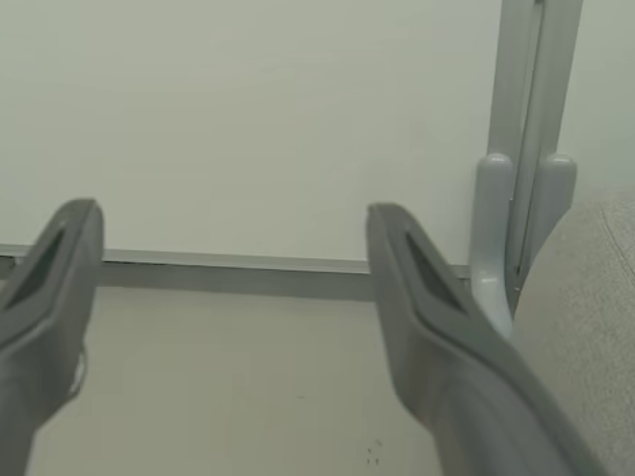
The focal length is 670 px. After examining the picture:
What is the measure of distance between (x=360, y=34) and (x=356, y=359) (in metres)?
0.390

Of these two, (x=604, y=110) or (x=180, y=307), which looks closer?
(x=604, y=110)

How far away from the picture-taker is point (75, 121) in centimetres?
81.8

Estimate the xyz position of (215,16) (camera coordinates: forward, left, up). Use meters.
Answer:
(0.736, 0.116, 0.254)

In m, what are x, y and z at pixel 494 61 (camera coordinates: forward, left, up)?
(0.751, -0.192, 0.195)

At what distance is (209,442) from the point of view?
0.741 meters

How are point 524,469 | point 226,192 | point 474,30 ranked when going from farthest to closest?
point 226,192, point 474,30, point 524,469

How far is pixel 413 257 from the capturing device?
0.336 ft

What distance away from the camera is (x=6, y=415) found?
0.243 feet

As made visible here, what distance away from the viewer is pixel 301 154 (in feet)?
2.703

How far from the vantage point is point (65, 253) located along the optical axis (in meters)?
0.094

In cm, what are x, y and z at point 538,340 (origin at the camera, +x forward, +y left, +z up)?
(52.5, -15.7, -7.3)

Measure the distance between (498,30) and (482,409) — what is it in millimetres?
717

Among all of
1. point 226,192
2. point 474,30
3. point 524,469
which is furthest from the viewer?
point 226,192

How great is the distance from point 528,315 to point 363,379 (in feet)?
0.958

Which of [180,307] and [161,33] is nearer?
[161,33]

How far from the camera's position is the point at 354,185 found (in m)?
0.841

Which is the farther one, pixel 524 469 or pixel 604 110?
pixel 604 110

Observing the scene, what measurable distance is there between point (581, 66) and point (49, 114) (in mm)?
632

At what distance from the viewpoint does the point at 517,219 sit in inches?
33.11

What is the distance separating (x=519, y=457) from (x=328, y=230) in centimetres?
80.5

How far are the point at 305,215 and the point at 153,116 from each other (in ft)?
0.763

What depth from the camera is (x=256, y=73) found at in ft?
2.529
